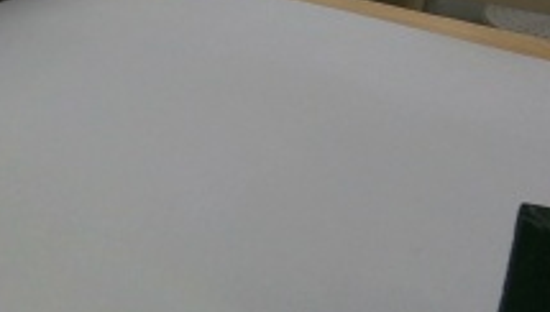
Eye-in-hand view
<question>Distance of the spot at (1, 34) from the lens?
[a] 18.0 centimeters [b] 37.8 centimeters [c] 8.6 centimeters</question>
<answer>[b]</answer>
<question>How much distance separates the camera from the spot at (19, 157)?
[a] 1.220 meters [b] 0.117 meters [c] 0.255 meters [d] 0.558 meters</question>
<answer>[c]</answer>
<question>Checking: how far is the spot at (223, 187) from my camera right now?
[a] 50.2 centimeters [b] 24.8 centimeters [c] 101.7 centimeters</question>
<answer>[b]</answer>
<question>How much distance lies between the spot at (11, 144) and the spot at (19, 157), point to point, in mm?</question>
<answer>14 millimeters</answer>
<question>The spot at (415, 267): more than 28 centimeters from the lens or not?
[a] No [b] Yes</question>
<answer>[a]</answer>
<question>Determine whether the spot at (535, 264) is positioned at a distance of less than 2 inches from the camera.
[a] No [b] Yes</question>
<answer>[a]</answer>
